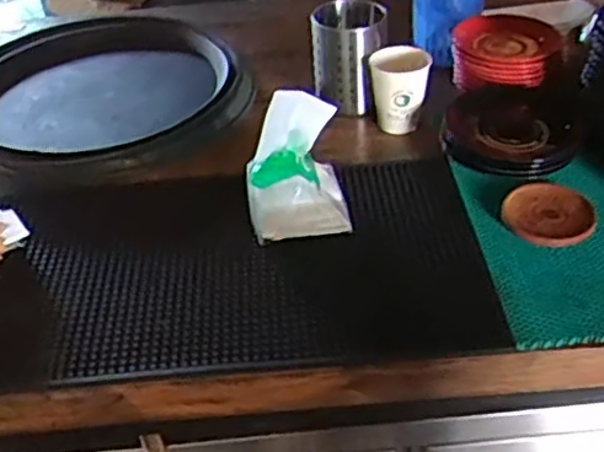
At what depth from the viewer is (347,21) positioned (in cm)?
100.0

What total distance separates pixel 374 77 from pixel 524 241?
11.53 inches

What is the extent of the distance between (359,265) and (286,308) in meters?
0.095

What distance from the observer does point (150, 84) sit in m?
1.060

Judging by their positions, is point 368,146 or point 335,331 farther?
point 368,146

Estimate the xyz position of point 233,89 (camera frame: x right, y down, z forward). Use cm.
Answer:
(-9.2, -18.3, 100.9)

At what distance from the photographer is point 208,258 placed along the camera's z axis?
787 millimetres

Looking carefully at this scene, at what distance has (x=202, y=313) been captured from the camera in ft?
2.394

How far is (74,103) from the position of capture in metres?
1.017

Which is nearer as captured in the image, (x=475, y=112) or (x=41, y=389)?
(x=41, y=389)

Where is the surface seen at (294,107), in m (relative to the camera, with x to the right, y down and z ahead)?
(-0.008, -0.124, 0.791)

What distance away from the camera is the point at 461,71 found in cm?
101.5

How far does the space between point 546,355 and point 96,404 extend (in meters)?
0.418

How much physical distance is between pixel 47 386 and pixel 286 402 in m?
0.218

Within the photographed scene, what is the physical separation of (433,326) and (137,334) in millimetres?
280

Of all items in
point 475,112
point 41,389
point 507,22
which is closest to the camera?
point 41,389

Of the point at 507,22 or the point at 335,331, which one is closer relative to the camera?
the point at 335,331

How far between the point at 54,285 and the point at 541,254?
0.505 meters

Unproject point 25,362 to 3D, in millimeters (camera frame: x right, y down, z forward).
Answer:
(-259, 128, 707)

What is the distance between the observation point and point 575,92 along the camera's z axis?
36.76 inches

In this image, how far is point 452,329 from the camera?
70.4cm

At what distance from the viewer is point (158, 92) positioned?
103.8cm

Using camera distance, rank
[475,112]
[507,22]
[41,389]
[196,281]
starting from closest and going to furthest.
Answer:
[41,389], [196,281], [475,112], [507,22]
